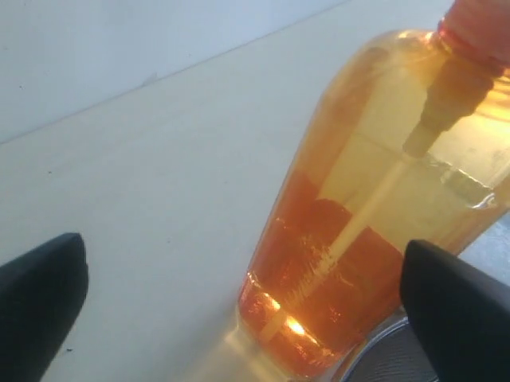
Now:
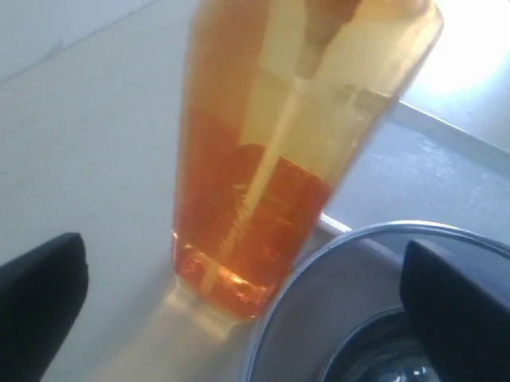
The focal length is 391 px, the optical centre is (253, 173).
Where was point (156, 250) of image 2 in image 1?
[219, 286]
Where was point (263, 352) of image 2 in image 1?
out of view
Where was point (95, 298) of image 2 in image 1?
[157, 323]
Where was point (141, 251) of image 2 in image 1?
[205, 285]
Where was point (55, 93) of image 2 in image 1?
[144, 119]
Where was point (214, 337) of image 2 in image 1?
out of view
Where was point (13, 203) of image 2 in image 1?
[95, 216]
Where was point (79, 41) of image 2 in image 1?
[172, 74]
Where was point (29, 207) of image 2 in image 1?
[109, 223]
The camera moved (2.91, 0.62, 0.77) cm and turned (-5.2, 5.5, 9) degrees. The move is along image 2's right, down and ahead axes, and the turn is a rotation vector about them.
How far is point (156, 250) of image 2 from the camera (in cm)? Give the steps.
Same point in image 1: (219, 286)
Lens distortion: small
Without the rotation = (219, 286) rotated by (5.2, -5.5, -9) degrees = (197, 256)
Disparity in x = 197 - 156 = 41 px
Pixels from centre = 197 - 253 = -56 px
Depth = (focal length * move right - pixels from centre * move ahead) / disparity = (391 * 2.91 - (-56) * 0.77) / 41 = (1137.81 - (-43.12)) / 41 = 1180.93 / 41 = 28.8 cm
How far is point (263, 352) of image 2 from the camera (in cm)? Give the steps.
Same point in image 1: out of view, so can't triangulate
Depth by eye ~ 18.3 cm
